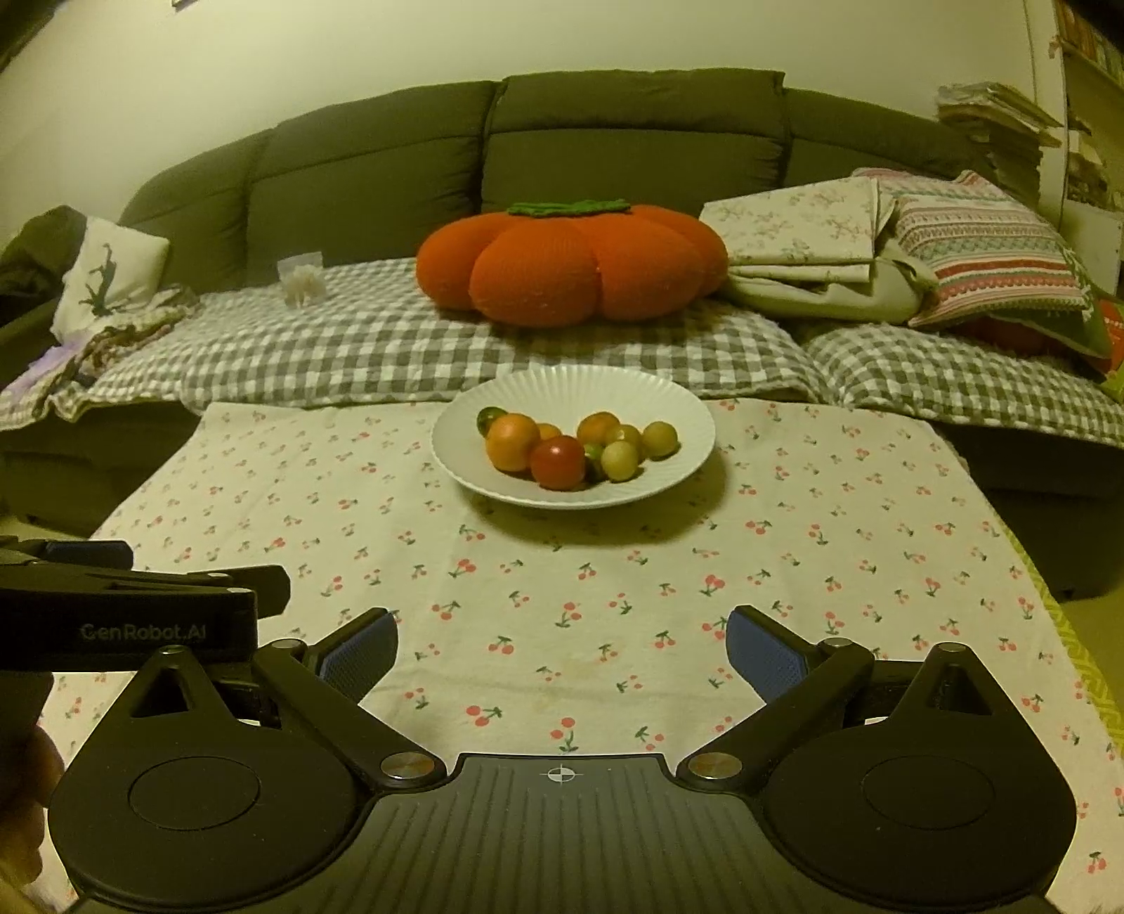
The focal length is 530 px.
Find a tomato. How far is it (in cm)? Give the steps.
Pixel: (560, 458)
Edges: (530, 462), (585, 462)
Size in the image = 585 − 530 = 55 px
Actual size ≈ 3.7 cm
Distance = focal length × actual size ÷ size in the image = 530 × 3.7 ÷ 55 = 35.7 cm
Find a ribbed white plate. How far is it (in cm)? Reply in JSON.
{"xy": [563, 394], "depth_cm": 46.3}
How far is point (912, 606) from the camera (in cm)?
26.5
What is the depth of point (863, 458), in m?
0.398
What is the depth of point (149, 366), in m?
0.581
